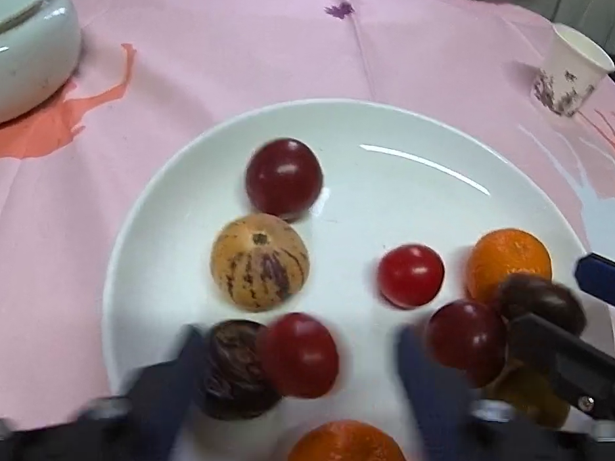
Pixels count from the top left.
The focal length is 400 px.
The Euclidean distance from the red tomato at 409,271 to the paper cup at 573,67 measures twenty-eight centimetres.
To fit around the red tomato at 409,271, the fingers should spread three centimetres.
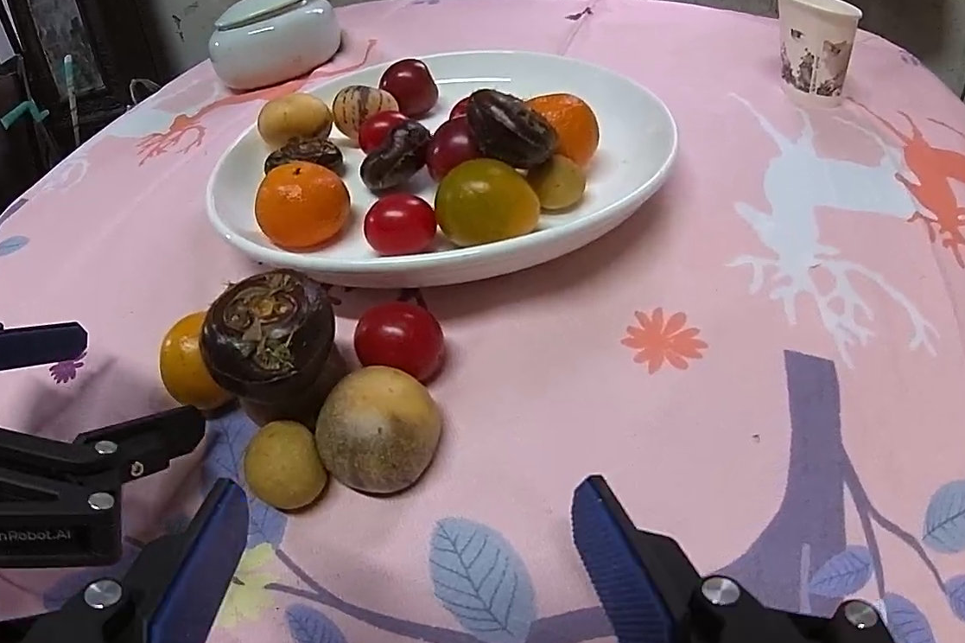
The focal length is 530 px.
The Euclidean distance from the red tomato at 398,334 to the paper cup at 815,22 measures thirty-seven centimetres.
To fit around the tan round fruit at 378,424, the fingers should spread four centimetres.
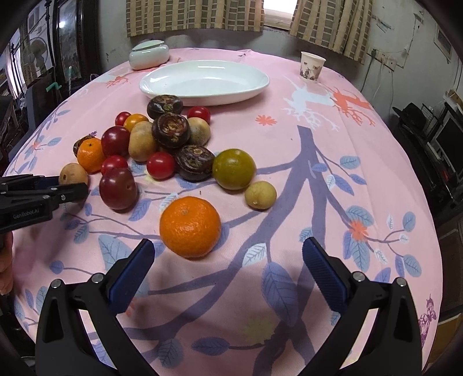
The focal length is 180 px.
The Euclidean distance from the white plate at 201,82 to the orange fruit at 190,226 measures thirty-three centimetres.
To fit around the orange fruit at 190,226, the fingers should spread four centimetres.
